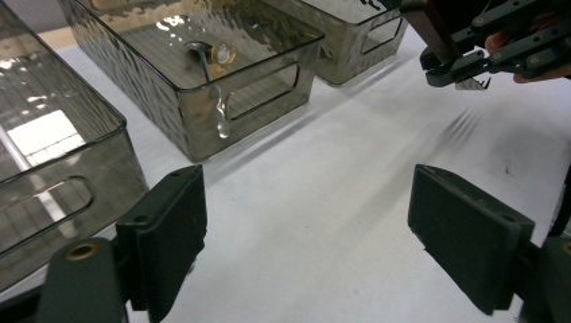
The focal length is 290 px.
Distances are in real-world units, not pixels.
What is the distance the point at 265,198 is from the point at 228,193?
0.031 meters

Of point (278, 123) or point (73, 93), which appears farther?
point (278, 123)

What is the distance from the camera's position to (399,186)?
26.0cm

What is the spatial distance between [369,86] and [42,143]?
0.339 meters

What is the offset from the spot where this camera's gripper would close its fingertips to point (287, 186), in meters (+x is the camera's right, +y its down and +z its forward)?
(-0.008, 0.013, 0.133)

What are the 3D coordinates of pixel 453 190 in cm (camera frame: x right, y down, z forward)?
(4.6, 0.8, 7.9)

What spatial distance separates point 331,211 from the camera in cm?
23.5

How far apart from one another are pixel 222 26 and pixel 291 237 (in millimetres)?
294

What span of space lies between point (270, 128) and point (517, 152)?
26.4 cm

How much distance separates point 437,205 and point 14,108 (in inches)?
13.88

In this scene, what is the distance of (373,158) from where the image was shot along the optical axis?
0.279 m

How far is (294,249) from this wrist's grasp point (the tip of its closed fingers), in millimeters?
111

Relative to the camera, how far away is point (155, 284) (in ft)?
0.219

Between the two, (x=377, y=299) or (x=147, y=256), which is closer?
(x=147, y=256)

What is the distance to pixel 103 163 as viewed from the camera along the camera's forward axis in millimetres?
169

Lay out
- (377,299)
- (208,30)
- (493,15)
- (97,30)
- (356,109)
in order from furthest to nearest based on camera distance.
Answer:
(208,30)
(356,109)
(97,30)
(493,15)
(377,299)

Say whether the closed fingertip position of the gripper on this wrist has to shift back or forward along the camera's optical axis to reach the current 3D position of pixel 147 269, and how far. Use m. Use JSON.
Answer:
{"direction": "back", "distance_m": 0.049}

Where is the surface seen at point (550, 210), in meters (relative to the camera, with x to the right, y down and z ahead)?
(0.237, 0.044, 0.259)

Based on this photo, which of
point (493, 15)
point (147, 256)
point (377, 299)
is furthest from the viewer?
point (493, 15)

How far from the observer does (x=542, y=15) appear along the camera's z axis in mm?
216

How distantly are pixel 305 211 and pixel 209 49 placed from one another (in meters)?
0.236

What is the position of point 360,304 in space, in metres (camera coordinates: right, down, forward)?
(0.049, 0.093, 0.189)

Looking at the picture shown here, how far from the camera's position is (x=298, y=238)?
0.708ft

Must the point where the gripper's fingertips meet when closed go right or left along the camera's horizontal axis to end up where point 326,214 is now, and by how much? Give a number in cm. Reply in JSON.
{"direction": "right", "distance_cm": 2.3}

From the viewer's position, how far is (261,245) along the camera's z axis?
21.0 centimetres

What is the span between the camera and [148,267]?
0.065 meters

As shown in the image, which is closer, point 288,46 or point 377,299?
point 377,299
